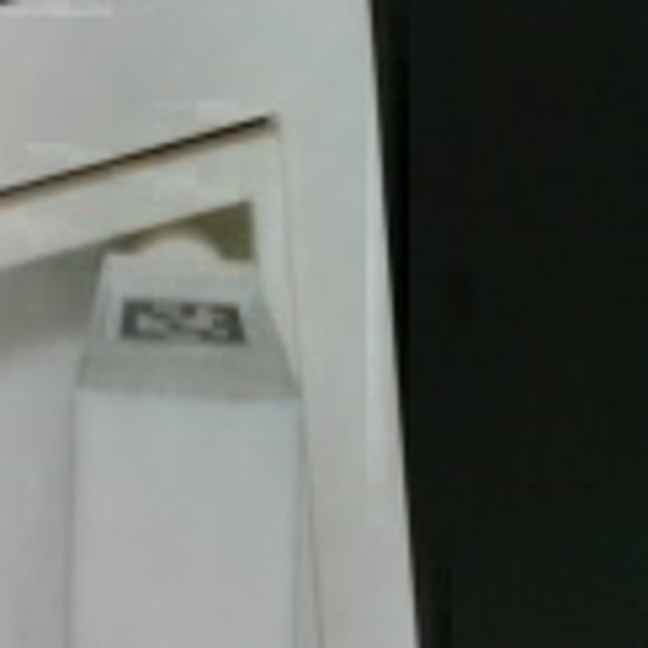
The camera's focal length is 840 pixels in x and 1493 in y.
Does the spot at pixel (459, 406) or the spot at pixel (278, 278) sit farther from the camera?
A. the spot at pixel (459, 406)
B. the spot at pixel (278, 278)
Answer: A
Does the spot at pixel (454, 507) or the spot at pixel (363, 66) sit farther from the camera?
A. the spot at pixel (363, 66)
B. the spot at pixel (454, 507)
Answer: B
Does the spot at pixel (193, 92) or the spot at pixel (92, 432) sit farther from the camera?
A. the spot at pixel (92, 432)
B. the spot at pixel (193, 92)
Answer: B
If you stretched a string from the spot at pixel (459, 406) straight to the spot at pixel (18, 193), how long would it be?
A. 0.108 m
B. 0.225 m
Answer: A
